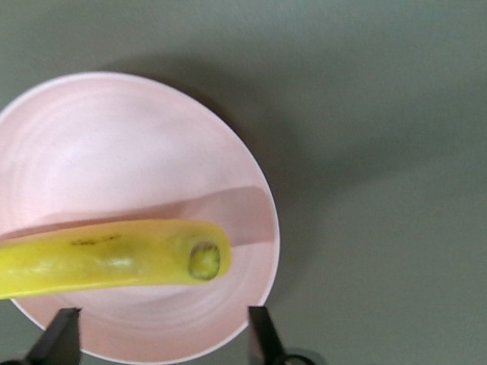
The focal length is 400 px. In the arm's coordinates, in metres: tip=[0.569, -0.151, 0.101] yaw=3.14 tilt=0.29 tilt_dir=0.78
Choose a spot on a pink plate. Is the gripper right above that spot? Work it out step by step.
Pink plate: pixel (90, 148)
Where the gripper would land: (189, 255)
Gap right in the picture ≈ -0.070 m
Gap up in the picture ≈ 0.047 m
Picture right, in the arm's axes = (cos(yaw), sin(yaw)) = (cos(3.14), sin(3.14)) = (-1.000, 0.002)
Picture up, in the arm's axes = (-sin(yaw), cos(yaw)) = (-0.002, -1.000)
Move = gap right * picture right + gap up * picture up = -0.070 * (-1.000, 0.002) + 0.047 * (-0.002, -1.000) = (0.070, -0.047) m
Goal = tip + move = (0.569, -0.151) + (0.070, -0.047) = (0.639, -0.198) m
Length of the move = sqrt(0.070^2 + (-0.047)^2) = 0.084 m
Lined up (within 0.02 m)? 0.084 >= 0.02, so no
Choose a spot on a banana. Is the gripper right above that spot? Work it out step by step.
Banana: pixel (132, 252)
Where the gripper would land: (189, 255)
Gap right in the picture ≈ -0.031 m
Gap up in the picture ≈ 0.001 m
Picture right, in the arm's axes = (cos(yaw), sin(yaw)) = (cos(3.14), sin(3.14)) = (-1.000, 0.002)
Picture up, in the arm's axes = (-sin(yaw), cos(yaw)) = (-0.002, -1.000)
Move = gap right * picture right + gap up * picture up = -0.031 * (-1.000, 0.002) + 0.001 * (-0.002, -1.000) = (0.031, -0.001) m
Goal = tip + move = (0.569, -0.151) + (0.031, -0.001) = (0.600, -0.152) m
Length of the move = sqrt(0.031^2 + (-0.001)^2) = 0.031 m
Lined up (within 0.02 m)? 0.031 >= 0.02, so no
